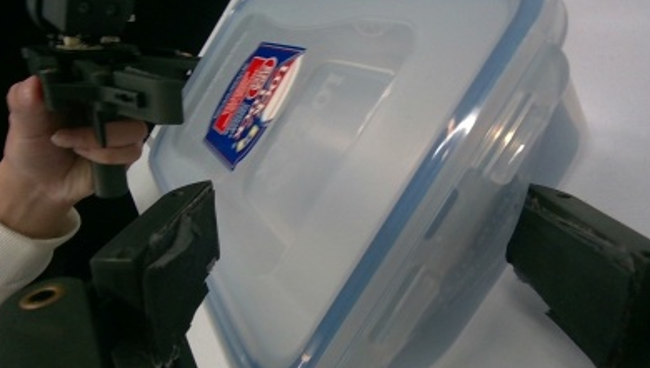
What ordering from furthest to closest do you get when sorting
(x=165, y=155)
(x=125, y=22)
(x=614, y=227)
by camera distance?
(x=125, y=22)
(x=165, y=155)
(x=614, y=227)

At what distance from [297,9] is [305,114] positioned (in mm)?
66

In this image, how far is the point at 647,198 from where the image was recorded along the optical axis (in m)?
0.105

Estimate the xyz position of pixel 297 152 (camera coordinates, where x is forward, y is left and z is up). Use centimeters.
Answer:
(11.1, 0.8, 1.0)

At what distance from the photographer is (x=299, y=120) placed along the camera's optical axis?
0.117m

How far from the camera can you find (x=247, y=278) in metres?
0.104

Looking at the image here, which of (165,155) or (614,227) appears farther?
(165,155)

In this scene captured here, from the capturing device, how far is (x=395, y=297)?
0.264ft

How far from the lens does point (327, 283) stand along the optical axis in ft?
0.281

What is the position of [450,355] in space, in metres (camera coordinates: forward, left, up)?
(0.126, -0.044, -0.060)

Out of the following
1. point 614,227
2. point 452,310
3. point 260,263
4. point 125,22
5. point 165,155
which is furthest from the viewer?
point 125,22

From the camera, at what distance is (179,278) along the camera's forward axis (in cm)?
7.3

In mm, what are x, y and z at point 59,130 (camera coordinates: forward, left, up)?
(247, 180, 36)

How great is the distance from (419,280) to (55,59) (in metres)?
0.245

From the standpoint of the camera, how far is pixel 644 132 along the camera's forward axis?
11.1cm

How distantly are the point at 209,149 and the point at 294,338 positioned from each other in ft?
0.324

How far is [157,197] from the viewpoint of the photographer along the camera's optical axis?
0.364m

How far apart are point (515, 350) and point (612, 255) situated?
2.61 inches

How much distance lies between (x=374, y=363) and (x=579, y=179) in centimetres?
9.2

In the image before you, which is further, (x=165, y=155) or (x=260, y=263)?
(x=165, y=155)

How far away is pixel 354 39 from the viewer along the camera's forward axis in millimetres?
114

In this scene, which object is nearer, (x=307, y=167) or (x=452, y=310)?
(x=307, y=167)

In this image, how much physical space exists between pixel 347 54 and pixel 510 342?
0.106 meters
